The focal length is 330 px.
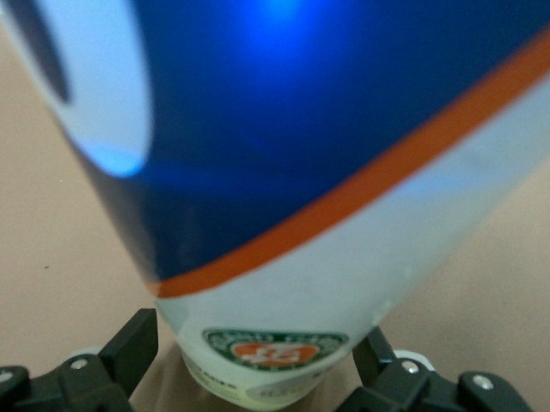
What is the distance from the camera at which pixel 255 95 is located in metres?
0.092

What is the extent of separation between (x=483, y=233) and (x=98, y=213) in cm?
26.1

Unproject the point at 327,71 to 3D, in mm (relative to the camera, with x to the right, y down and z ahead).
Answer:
(13, -36, 87)

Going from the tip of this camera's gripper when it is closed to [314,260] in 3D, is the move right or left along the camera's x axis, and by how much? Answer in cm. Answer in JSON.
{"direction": "right", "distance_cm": 2.2}

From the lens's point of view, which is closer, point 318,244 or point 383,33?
point 383,33

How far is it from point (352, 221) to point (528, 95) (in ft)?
0.230

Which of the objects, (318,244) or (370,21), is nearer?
(370,21)

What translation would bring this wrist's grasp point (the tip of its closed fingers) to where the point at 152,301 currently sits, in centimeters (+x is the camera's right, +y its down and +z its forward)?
(-5.9, -1.1, 2.0)

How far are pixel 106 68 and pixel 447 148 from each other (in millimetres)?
109

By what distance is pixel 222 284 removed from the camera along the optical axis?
0.392 feet

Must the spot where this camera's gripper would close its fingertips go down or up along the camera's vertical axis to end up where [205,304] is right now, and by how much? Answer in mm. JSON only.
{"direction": "up", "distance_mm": 27}

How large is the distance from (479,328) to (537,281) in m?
0.059

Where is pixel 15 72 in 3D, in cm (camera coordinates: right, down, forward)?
(-23.4, -12.3, 29.5)

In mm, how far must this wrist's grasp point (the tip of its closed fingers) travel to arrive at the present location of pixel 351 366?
53

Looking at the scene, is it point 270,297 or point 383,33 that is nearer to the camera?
point 383,33

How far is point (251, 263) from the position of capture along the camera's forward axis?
114 mm

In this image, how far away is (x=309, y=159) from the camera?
0.322ft

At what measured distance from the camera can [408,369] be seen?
0.347 feet

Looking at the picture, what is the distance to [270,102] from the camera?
9.2cm

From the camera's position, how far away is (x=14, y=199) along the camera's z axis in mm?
216

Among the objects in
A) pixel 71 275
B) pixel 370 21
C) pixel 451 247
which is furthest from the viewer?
pixel 451 247

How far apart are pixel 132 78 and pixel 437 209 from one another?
0.119 m

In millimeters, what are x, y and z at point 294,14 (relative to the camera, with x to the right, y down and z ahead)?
(4, -49, 82)

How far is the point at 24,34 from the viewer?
116 millimetres

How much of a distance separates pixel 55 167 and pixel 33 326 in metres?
0.115

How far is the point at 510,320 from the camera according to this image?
0.194 meters

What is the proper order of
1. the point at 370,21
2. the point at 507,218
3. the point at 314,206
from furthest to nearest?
the point at 507,218 > the point at 314,206 > the point at 370,21
